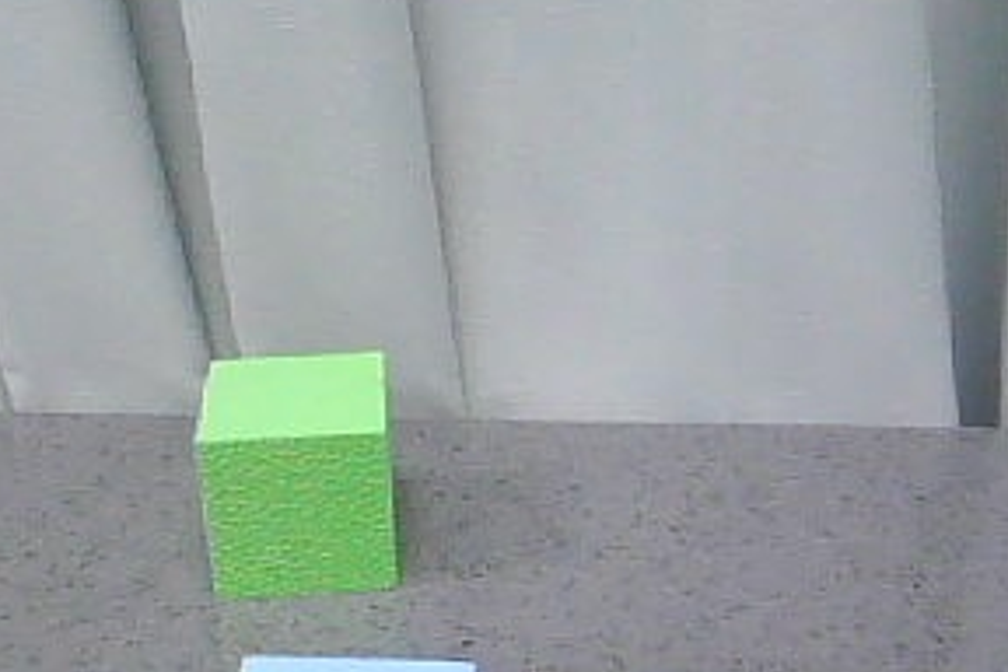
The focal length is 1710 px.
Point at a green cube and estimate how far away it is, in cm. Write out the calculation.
Position in the image: (288, 442)
Edges: (288, 359), (302, 593)
Size in the image = sqrt((302 - 288)**2 + (593 - 359)**2) = 234 px
Physical size ~ 8.1 cm
Distance from the camera = focal length * physical size / size in the image = 1710 * 8.1 / 234 = 59.2 cm
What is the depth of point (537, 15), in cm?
62.6
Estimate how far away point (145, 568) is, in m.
0.59
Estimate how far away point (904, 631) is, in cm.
55.5
